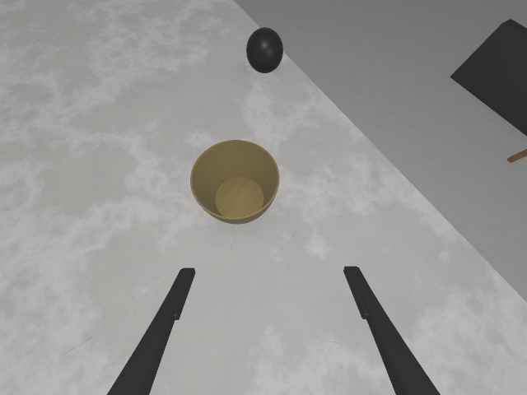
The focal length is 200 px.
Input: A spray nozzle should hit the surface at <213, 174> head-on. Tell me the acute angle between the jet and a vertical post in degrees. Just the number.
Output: 77
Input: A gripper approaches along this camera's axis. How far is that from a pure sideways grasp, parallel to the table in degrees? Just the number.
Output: 68
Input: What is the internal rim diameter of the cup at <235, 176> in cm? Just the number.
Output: 9.0
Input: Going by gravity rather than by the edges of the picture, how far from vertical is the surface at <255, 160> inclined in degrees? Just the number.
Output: 10
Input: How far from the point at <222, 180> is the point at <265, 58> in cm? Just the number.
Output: 21.3
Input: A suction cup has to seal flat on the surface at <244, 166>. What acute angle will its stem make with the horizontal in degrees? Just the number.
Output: 15
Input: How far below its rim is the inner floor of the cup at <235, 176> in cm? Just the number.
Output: 6.4
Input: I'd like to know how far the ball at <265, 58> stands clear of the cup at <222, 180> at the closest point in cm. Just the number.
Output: 18.3
